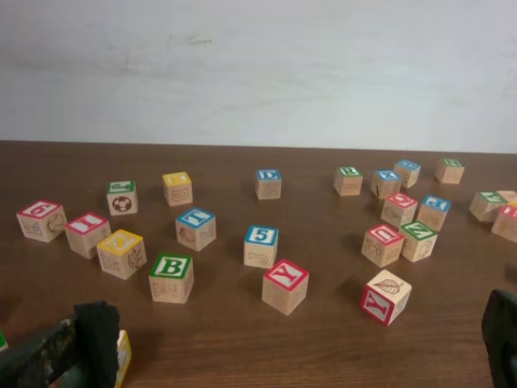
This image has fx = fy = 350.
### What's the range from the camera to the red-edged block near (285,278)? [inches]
Approximately 11.9 inches.

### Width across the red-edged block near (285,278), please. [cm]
roughly 4.1 centimeters

